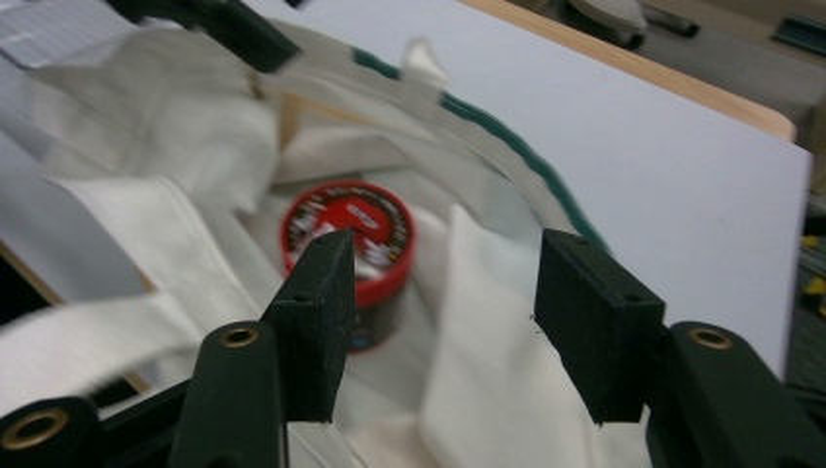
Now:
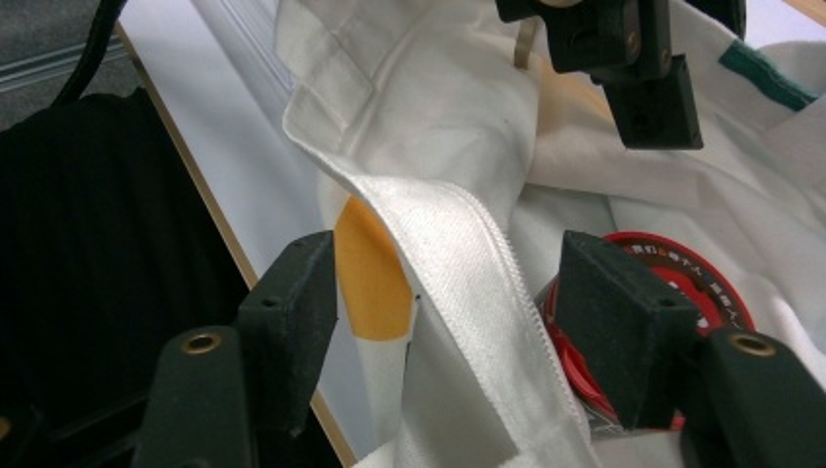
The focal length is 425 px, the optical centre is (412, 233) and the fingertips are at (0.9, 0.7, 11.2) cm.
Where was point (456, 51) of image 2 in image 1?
[207, 97]
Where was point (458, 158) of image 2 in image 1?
[211, 168]
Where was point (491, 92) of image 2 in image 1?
[235, 119]
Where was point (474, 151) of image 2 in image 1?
[219, 160]
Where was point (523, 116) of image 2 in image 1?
[260, 129]
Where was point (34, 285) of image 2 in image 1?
out of view
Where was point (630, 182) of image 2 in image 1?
[353, 156]
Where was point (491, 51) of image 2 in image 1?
[236, 92]
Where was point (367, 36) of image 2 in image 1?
[114, 97]
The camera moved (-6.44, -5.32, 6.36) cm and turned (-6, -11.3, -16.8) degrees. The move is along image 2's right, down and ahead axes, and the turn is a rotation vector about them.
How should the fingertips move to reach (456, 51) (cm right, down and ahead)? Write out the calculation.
Same point in image 1: (207, 97)
Lens distortion: small
Corrected for the turn = (207, 97) rotated by (6, 11.3, 16.8) degrees = (347, 15)
Shift in x = 347 - 456 = -109 px
Pixels from centre = 347 - 412 = -65 px
Depth = (focal length * move right - pixels from centre * move ahead) / shift = (425 * (-6.44) - (-65) * 6.36) / (-109) = (-2737 - (-413.4)) / (-109) = -2323.6 / (-109) = 21.3 cm
Right of the camera = (x - centre x) * depth / focal length = (456 - 412) * 21.3 / 425 = 2.2 cm
Down from the camera = (y - centre y) * depth / focal length = (51 - 233) * 21.3 / 425 = -9.1 cm
Offset = (right, down, depth) - fingertips = (2.2, -9.1, 21.3) - (0.9, 0.7, 11.2) = (1.3, -9.8, 10.1) cm
If I closed now, would that point be between the fingertips? no
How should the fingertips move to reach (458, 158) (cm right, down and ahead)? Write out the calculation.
Same point in image 1: (211, 168)
Lens distortion: small
Corrected for the turn = (211, 168) rotated by (6, 11.3, 16.8) degrees = (333, 86)
Shift in x = 333 - 458 = -125 px
Pixels from centre = 333 - 412 = -79 px
Depth = (focal length * move right - pixels from centre * move ahead) / shift = (425 * (-6.44) - (-79) * 6.36) / (-125) = (-2737 - (-502.44)) / (-125) = -2234.56 / (-125) = 17.9 cm
Right of the camera = (x - centre x) * depth / focal length = (458 - 412) * 17.9 / 425 = 1.9 cm
Down from the camera = (y - centre y) * depth / focal length = (158 - 233) * 17.9 / 425 = -3.2 cm
Offset = (right, down, depth) - fingertips = (1.9, -3.2, 17.9) - (0.9, 0.7, 11.2) = (1.0, -3.9, 6.7) cm
If I closed now, would that point be between the fingertips? no
